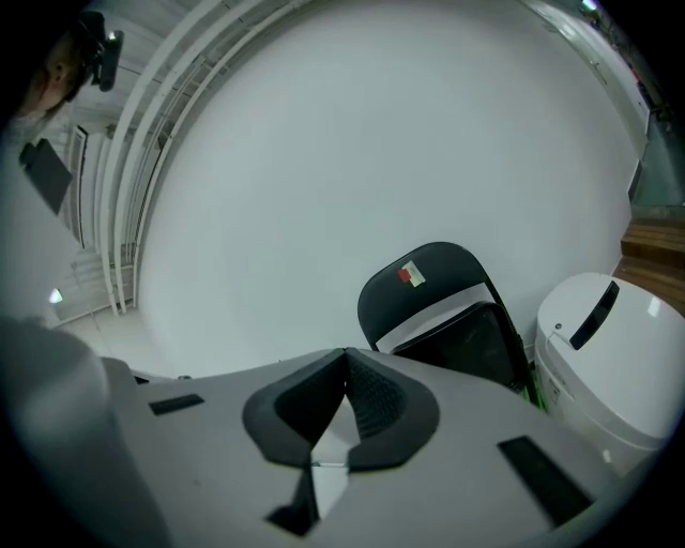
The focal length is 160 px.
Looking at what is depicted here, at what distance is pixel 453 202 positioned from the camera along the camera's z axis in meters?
0.480

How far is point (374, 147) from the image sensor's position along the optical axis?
0.511 meters

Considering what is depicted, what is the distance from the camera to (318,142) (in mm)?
554

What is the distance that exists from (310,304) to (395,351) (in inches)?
15.32

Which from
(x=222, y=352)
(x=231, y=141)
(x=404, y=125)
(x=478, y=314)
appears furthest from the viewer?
(x=222, y=352)

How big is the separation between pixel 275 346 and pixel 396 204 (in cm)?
88.8

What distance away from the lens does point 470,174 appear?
0.443 meters

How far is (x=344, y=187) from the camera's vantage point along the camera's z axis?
0.567 m

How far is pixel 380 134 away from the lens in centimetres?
49.4

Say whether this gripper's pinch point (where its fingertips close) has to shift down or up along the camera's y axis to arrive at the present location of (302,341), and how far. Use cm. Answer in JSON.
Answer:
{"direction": "down", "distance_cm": 29.9}

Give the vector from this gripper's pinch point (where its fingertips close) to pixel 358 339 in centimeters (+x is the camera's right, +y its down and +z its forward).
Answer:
(7.2, 24.8, 55.6)

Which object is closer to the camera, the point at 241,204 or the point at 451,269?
the point at 451,269

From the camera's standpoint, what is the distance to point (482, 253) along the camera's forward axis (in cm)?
48.1

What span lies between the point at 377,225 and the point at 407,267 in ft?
0.593

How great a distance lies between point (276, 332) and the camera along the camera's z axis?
0.773 metres

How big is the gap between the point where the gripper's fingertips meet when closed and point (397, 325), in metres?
0.484

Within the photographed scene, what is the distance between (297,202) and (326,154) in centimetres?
22.7

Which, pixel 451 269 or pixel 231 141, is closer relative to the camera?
pixel 451 269

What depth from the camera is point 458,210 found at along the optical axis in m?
0.480

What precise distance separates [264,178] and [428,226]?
0.714 m

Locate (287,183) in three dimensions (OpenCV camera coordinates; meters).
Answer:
(-0.233, -0.363, 0.617)

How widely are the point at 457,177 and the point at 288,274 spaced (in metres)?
0.768

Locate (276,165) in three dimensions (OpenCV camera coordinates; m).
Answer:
(-0.291, -0.460, 0.614)

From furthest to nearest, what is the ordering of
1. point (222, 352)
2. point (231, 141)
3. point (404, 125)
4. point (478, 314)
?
1. point (222, 352)
2. point (231, 141)
3. point (404, 125)
4. point (478, 314)

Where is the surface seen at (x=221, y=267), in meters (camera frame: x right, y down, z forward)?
(-0.694, -0.016, 0.799)

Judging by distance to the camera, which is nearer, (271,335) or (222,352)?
(271,335)

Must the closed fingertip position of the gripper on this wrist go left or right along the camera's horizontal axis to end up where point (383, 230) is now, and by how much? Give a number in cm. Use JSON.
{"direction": "right", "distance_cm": 15.2}
